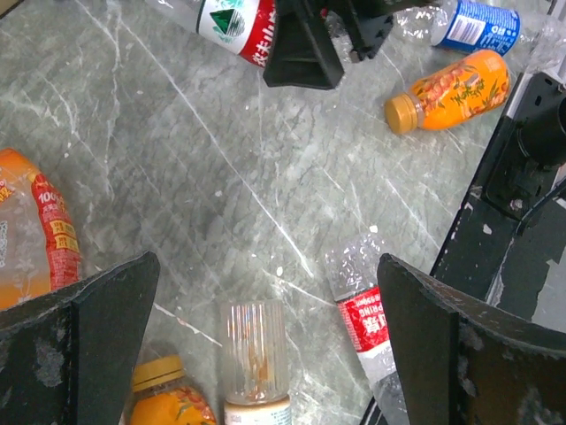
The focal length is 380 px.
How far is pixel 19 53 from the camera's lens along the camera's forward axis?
0.37 meters

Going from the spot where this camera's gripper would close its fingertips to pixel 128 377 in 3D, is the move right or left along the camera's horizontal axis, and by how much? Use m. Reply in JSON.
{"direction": "left", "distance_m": 0.043}

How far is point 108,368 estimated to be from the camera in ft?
0.35

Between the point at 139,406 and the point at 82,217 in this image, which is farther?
the point at 82,217

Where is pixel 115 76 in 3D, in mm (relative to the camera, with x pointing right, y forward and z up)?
(-168, 381, 136)

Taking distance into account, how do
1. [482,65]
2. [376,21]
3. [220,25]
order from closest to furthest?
[376,21], [220,25], [482,65]

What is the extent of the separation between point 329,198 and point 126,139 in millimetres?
207

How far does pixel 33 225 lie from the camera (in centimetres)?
28.8

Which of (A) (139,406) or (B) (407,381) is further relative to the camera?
(A) (139,406)

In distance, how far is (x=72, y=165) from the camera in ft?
1.16

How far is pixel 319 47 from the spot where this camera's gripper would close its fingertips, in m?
0.17

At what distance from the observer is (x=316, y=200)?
1.269ft

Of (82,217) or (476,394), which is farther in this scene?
(82,217)

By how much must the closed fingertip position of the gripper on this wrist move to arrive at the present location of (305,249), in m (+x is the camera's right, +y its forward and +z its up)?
(0.028, 0.223, -0.017)

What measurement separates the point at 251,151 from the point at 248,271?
12.0 cm

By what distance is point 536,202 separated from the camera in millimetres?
416

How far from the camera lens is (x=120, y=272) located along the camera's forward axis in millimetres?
115

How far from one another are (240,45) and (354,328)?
253 mm

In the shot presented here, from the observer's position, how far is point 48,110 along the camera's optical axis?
1.183 ft

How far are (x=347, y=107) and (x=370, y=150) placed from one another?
0.182ft

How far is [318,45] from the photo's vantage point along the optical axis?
259 millimetres

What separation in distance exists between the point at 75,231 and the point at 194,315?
0.426ft

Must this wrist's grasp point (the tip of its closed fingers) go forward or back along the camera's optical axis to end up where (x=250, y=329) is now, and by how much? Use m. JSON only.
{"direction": "forward", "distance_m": 0.146}

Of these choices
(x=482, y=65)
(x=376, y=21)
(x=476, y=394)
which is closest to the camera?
(x=476, y=394)

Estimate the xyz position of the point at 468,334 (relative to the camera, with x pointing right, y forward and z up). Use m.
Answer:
(0.038, 0.078, -0.025)

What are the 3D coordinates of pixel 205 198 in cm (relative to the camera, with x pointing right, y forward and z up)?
(-7.4, 36.7, 1.3)

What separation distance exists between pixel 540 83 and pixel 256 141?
364mm
